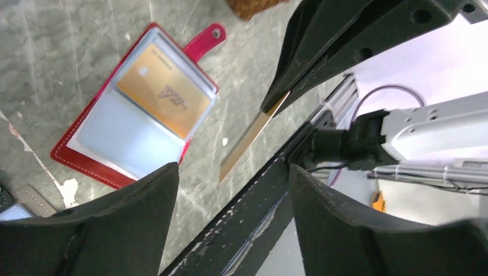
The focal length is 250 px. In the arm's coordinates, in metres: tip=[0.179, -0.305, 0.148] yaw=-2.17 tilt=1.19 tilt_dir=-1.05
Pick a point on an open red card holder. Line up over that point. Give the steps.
Open red card holder: pixel (73, 163)
Spot straight below the gripper: (134, 165)
Gap right in the image ≈ -0.052 m
Gap up in the image ≈ 0.002 m
Image right, in the arm's axes = (cos(yaw), sin(yaw)) = (cos(-2.17), sin(-2.17)) = (-0.564, -0.826)
Image up, in the arm's axes = (-sin(yaw), cos(yaw)) = (0.826, -0.564)
Move = gap right * image right + gap up * image up = -0.052 * (-0.564, -0.826) + 0.002 * (0.826, -0.564) = (0.031, 0.042) m
Target = tip + move = (0.179, -0.305) + (0.031, 0.042) = (0.210, -0.263) m
Length of the move = sqrt(0.031^2 + 0.042^2) = 0.052 m
Lined up before moving (within 0.02 m)? 0.052 >= 0.02, so no
